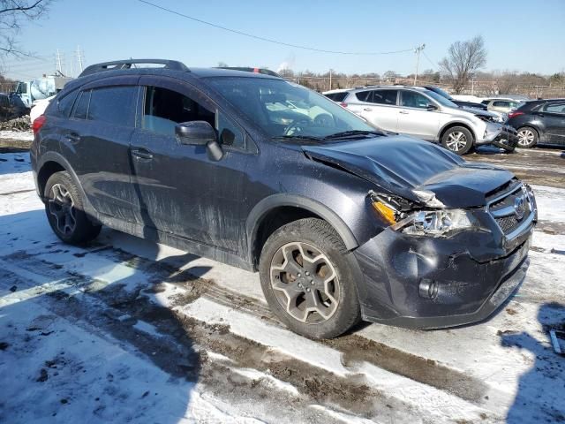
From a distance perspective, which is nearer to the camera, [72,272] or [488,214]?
[488,214]

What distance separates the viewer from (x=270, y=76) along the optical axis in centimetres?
433

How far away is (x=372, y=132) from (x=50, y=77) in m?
31.2

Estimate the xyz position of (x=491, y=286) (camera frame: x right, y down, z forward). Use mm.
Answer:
(1239, 443, 2559)

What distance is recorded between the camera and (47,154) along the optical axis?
466 cm

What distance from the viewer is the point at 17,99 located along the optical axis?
2672 centimetres

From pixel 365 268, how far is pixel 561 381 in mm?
1288

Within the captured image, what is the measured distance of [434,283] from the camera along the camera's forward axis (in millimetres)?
2467

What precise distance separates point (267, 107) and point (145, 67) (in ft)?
4.71

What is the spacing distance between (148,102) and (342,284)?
2.40 meters

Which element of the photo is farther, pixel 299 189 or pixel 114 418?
pixel 299 189

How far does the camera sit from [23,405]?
7.71ft

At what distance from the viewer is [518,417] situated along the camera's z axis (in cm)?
223

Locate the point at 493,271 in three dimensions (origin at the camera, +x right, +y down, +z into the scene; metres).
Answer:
(1.25, 0.35, 2.55)

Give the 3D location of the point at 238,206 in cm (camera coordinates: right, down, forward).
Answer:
(-32, -4, 316)

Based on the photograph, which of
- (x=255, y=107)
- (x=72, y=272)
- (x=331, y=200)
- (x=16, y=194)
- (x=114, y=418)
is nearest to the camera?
(x=114, y=418)

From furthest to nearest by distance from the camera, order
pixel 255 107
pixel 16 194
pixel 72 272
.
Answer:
pixel 16 194
pixel 72 272
pixel 255 107

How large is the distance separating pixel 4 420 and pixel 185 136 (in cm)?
199

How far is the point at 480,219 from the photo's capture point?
256cm

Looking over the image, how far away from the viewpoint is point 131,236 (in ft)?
16.8

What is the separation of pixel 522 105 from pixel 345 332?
13.6 m

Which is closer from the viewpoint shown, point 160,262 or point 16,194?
point 160,262

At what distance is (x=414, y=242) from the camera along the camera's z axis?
247cm
